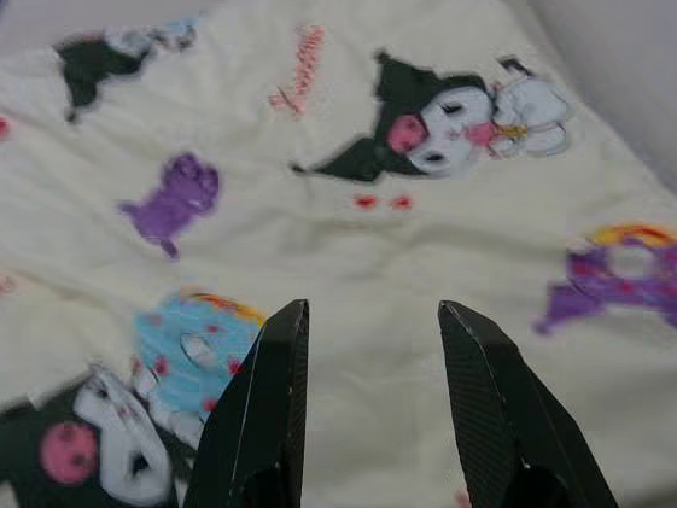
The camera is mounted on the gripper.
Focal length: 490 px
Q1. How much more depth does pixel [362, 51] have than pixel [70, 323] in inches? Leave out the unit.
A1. 6.3

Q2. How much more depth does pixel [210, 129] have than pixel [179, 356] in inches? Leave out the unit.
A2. 6.6

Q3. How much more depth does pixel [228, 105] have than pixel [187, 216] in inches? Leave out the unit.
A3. 3.4

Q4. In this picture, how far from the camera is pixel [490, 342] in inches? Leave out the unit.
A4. 3.6

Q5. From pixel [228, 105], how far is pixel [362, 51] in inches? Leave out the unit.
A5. 6.7

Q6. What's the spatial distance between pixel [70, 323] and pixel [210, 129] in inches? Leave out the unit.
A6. 9.7

